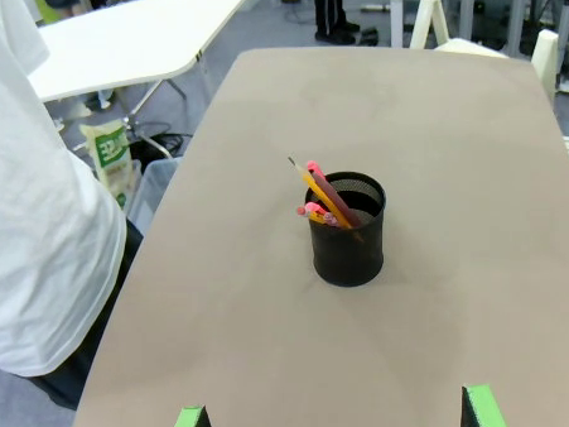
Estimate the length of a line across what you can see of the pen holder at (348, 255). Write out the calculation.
Physical size: about 12.5 cm
Opposite edges: (344, 286), (349, 172)
Size in pixels = sqrt((349 - 344)^2 + (286 - 172)^2) = 114 px
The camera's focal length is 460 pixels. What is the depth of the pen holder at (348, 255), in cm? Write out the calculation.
Depth = focal length * physical size / size in pixels = 460 * 12.5 / 114 = 50.4 cm
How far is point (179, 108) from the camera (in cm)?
252.6
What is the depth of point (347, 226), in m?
0.444
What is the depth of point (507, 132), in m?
0.665
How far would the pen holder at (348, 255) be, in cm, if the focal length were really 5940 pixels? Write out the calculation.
Depth = focal length * physical size / size in pixels = 5940 * 12.5 / 114 = 651.3 cm
